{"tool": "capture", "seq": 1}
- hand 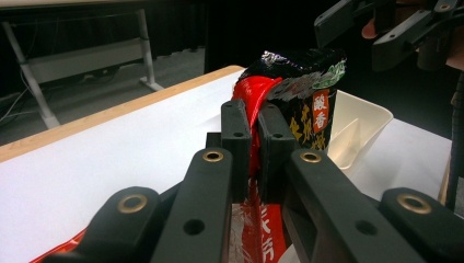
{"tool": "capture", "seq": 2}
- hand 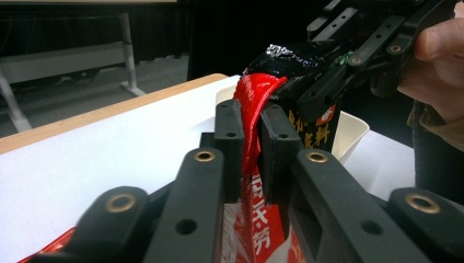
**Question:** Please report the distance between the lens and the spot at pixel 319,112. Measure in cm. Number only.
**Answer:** 15.9

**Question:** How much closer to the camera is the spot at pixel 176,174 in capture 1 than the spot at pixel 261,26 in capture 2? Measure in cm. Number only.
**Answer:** 99.3

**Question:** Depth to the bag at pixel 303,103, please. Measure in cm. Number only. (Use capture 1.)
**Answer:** 14.3

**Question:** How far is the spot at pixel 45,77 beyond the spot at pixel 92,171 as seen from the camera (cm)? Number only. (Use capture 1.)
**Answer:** 111.6

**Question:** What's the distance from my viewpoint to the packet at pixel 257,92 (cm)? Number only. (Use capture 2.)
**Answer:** 10.9

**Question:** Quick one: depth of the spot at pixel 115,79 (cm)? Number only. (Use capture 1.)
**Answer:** 208.7

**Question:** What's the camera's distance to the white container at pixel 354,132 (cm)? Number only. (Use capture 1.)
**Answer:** 40.9

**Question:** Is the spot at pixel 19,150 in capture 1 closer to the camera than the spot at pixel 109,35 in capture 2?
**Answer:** Yes

